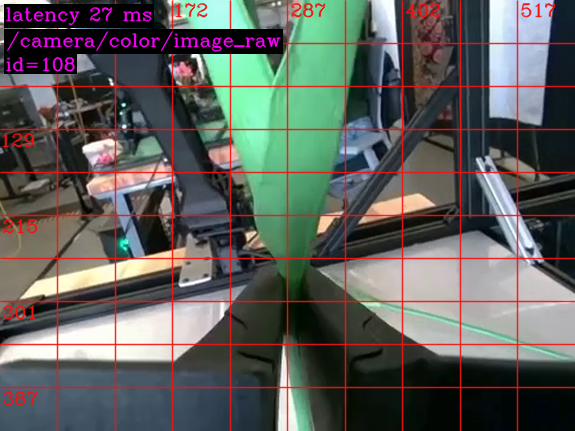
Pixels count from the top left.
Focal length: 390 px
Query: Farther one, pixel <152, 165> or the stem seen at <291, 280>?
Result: Pixel <152, 165>
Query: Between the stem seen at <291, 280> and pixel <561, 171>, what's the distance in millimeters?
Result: Approx. 2781 millimeters
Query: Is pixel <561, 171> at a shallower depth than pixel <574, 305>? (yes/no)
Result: No
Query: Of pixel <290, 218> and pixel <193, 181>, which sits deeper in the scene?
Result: Pixel <193, 181>
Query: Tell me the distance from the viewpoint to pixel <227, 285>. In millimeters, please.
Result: Approx. 560 millimeters
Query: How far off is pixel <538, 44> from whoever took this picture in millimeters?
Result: Approx. 2160 millimeters
